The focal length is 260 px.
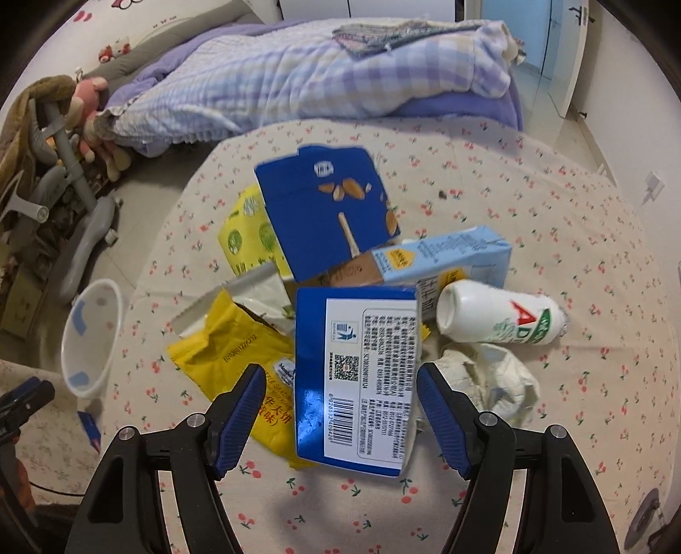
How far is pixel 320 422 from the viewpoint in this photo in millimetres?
117

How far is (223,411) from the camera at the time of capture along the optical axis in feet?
0.25

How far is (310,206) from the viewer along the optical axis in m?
0.14

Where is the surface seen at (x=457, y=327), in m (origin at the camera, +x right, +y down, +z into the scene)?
(0.066, 0.015, 0.140)

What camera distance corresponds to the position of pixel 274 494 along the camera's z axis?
0.473 ft

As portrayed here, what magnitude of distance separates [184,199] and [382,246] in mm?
310

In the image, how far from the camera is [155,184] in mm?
919

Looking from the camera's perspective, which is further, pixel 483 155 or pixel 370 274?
pixel 483 155

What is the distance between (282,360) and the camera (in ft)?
0.47

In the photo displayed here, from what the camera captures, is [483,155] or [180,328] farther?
[483,155]

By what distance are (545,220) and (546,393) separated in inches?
7.27

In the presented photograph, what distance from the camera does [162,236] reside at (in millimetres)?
285

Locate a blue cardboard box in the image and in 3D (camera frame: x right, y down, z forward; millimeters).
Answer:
(352, 374), at (4, 32, 111)

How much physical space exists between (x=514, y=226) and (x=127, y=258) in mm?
1110

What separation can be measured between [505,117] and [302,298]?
1.264 feet

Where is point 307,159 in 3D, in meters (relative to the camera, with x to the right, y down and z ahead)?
(-0.021, -0.083, 0.138)

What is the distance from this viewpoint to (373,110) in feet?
0.97
